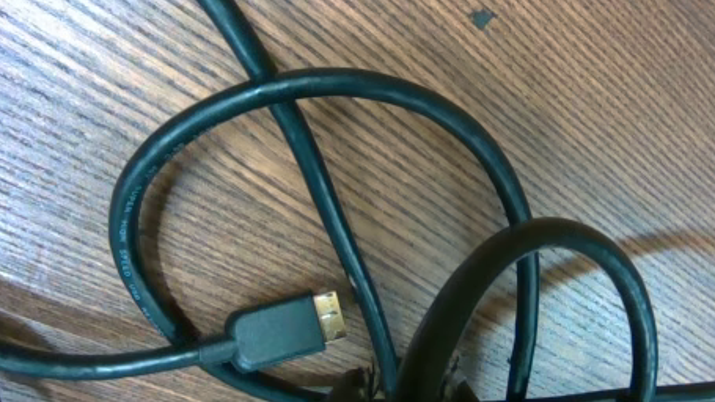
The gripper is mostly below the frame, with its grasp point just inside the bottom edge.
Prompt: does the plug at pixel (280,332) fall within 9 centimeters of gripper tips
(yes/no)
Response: yes

